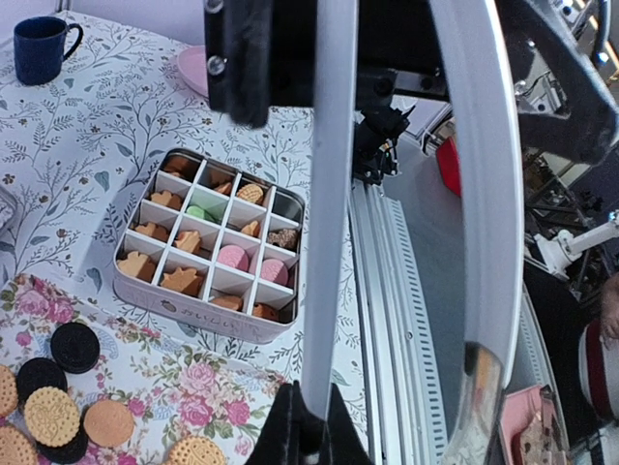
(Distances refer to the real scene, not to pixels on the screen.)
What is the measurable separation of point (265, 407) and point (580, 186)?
4.009m

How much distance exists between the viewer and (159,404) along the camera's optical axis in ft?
0.797

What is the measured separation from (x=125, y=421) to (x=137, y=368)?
0.052 metres

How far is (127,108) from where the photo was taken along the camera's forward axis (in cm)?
43.0

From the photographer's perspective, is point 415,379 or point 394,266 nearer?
point 415,379

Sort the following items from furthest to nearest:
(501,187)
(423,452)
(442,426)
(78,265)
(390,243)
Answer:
(390,243) > (442,426) > (423,452) > (78,265) > (501,187)

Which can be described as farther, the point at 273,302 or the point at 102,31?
the point at 102,31

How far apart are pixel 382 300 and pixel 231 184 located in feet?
0.852

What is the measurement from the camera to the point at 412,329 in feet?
1.460

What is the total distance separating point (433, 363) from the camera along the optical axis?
1.395 feet

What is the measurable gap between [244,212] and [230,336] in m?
0.139

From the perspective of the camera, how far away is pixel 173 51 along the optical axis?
1.900ft

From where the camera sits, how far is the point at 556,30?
0.208 feet

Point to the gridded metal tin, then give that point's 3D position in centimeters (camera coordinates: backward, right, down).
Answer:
(208, 315), at (-28.8, -9.0, 8.0)

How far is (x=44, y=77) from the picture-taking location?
36.1cm

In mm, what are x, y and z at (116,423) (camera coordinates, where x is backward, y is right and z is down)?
(-208, -157, 161)

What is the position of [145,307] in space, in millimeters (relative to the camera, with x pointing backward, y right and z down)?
(-285, -155, 76)

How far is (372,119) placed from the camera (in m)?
0.600
